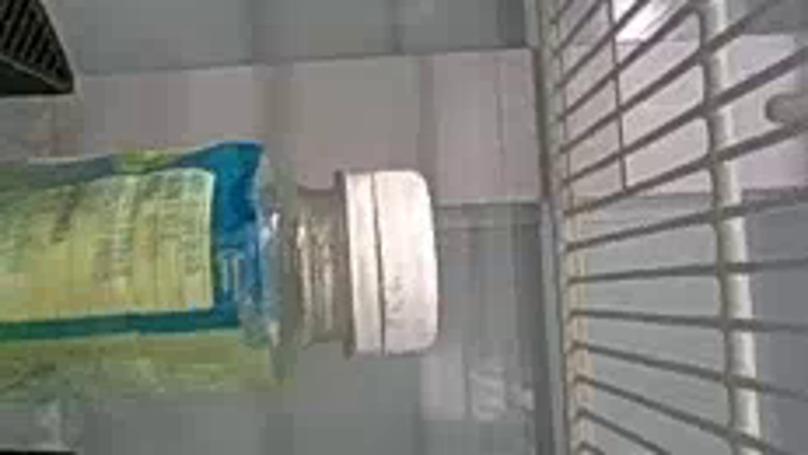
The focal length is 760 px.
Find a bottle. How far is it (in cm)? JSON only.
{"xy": [145, 271], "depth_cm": 14.3}
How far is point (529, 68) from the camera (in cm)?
41.0
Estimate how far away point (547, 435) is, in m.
0.426
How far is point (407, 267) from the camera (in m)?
0.154
